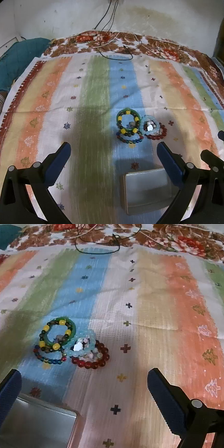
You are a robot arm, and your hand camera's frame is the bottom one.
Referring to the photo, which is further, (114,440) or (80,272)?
(80,272)

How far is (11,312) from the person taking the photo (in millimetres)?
361

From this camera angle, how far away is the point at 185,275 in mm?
467

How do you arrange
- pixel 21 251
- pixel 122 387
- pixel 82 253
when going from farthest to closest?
pixel 21 251
pixel 82 253
pixel 122 387

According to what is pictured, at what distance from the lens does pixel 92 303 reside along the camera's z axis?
0.373 metres

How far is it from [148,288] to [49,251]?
1.534ft

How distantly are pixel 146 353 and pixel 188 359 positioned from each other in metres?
0.089

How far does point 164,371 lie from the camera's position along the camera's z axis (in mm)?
274

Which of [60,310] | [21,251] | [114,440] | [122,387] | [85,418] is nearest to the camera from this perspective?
[114,440]

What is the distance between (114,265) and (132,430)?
0.463 m

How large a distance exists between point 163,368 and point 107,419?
0.438ft

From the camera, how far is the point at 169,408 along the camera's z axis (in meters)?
0.083

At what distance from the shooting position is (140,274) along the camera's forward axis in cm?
45.1

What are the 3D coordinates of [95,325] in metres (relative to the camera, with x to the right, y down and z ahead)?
(-0.033, -0.023, 0.335)

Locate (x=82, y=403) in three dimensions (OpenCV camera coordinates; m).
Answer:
(-0.045, 0.110, 0.239)

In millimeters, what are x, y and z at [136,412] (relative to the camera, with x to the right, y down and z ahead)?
(42, 121, 229)

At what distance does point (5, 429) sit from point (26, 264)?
0.579 metres

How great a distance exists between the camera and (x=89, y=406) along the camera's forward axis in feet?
0.775

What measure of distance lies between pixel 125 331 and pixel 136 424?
0.181 m

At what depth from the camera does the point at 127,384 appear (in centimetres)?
25.8

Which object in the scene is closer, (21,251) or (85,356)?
(85,356)

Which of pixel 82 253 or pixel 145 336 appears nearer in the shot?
pixel 145 336

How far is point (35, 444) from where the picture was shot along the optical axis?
187 millimetres
